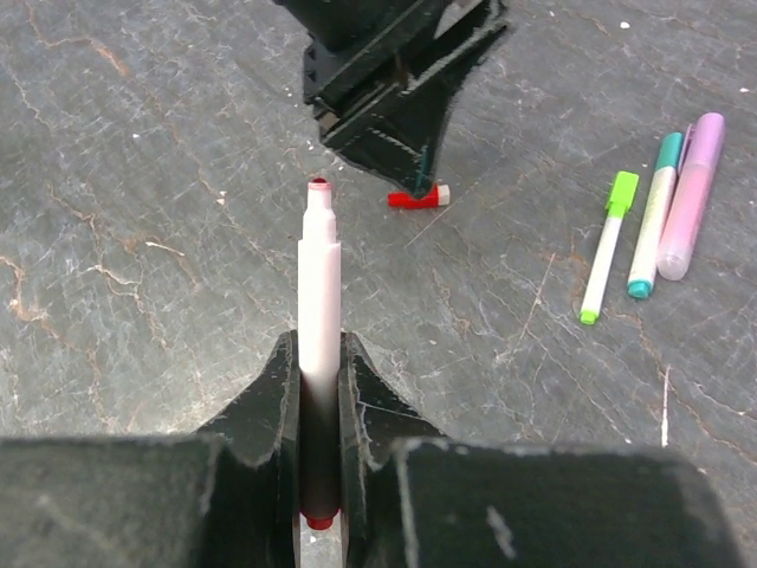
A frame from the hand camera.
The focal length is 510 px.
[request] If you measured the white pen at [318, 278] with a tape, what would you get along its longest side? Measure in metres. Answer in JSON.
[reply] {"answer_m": 0.071}
